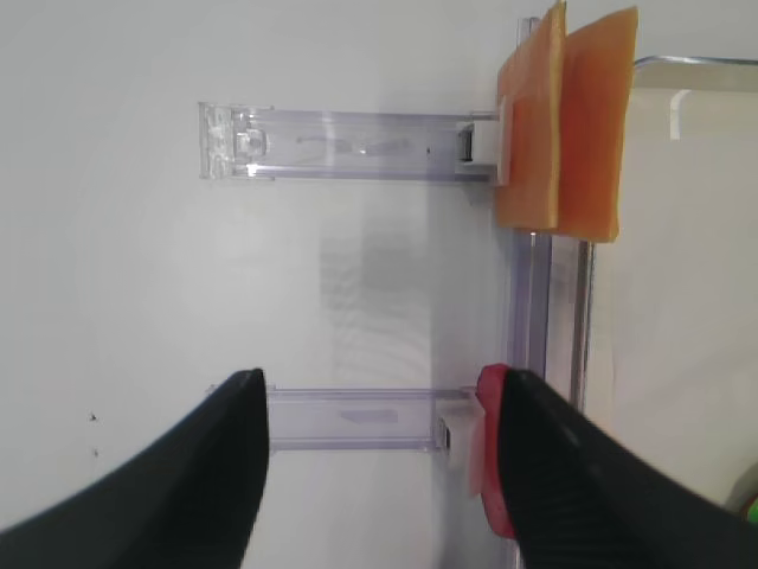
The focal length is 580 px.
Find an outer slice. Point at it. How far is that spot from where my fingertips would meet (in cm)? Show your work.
Where the fingertips would meet: pixel (385, 392), depth ≈ 12.1 cm
Outer slice: pixel (530, 74), depth ≈ 24.3 cm
Ahead = object depth − fingertip depth = 24.3 − 12.1 = 12.2 cm
Right of the fingertips ≈ 6.1 cm
Down from the fingertips ≈ -10.5 cm
Total distance = √(ahead² + right² + down²) = √(12.2² + 6.1² + (-10.5)²) = 17.2 cm
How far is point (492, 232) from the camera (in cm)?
31.9
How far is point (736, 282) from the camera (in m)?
0.33
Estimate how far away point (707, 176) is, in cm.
32.0
